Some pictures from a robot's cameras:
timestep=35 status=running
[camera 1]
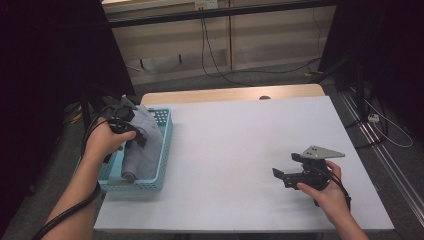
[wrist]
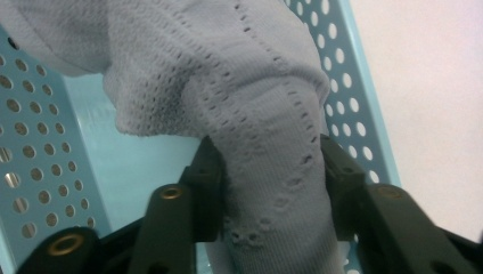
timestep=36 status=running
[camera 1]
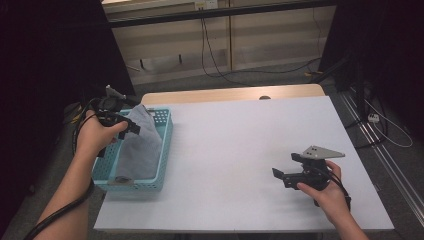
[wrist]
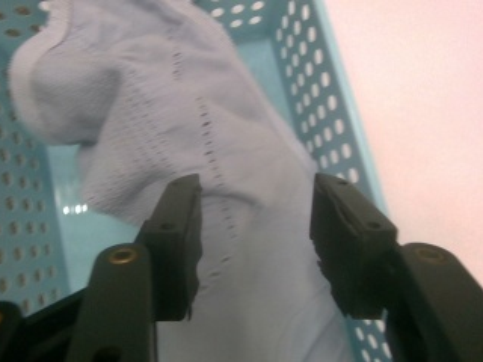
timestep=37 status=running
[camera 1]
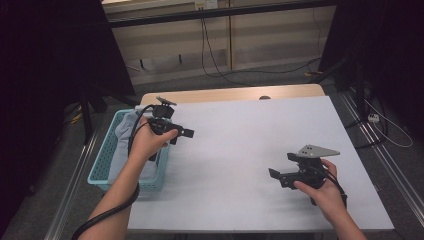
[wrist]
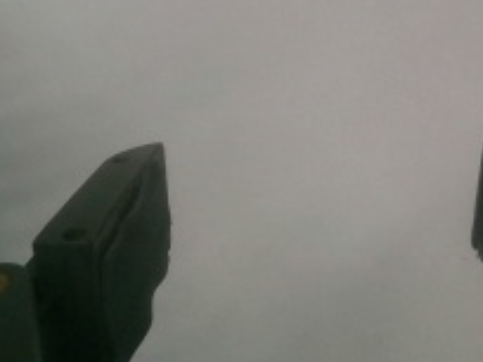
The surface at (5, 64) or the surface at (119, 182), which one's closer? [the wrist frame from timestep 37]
the surface at (119, 182)

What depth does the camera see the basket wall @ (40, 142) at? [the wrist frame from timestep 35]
6 inches

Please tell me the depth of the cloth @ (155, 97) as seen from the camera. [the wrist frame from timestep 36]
5 inches

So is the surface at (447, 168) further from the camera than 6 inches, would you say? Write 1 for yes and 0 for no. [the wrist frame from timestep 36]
1

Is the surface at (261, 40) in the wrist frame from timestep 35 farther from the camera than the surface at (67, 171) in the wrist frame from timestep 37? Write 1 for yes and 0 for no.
0

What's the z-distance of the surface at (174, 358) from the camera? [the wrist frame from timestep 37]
8 inches

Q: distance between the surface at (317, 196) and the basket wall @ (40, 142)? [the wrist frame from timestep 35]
7 inches

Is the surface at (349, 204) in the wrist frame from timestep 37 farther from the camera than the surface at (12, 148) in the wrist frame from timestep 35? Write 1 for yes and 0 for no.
1

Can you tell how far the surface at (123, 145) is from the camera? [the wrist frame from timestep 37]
8 inches

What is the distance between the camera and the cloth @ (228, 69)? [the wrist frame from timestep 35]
3 inches

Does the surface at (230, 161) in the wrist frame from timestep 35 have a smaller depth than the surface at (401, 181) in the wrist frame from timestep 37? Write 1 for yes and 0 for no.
1

